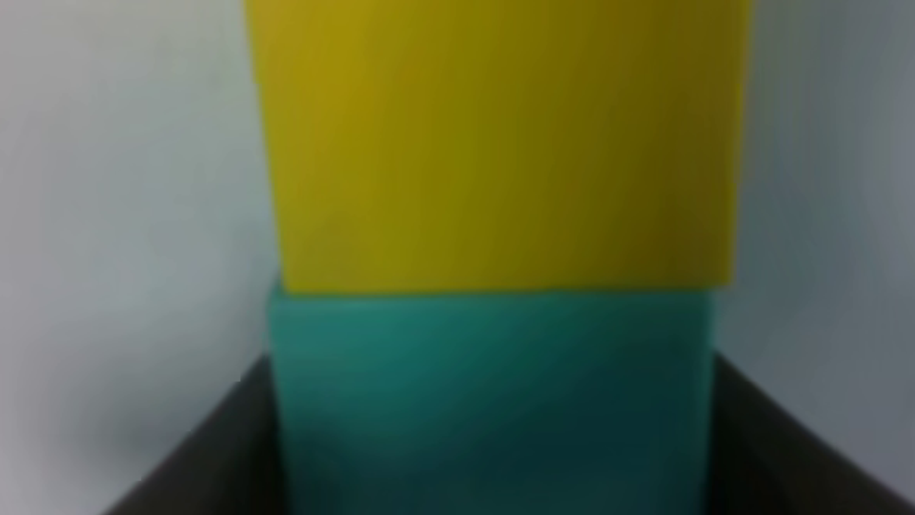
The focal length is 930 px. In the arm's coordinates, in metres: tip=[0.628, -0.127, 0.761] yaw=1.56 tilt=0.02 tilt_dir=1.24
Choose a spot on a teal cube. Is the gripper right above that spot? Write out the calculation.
Teal cube: at (493, 408)
Going straight down, the gripper lands at: (471, 403)
Gap right in the image ~ 0.001 m
Gap up in the image ~ 0.016 m
Image right, in the arm's axes = (cos(yaw), sin(yaw)) = (cos(1.56), sin(1.56)) = (0.011, 1.000)
Image up, in the arm's axes = (-sin(yaw), cos(yaw)) = (-1.000, 0.011)
Move = gap right * image right + gap up * image up = 0.001 * (0.011, 1.000) + 0.016 * (-1.000, 0.011) = (-0.016, 0.001) m
Target = tip + move = (0.628, -0.127) + (-0.016, 0.001) = (0.612, -0.126) m
Distance to move = sqrt((-0.016)**2 + 0.001**2) = 0.016 m
Lined up (within 0.02 m)? 0.016 < 0.02, so yes
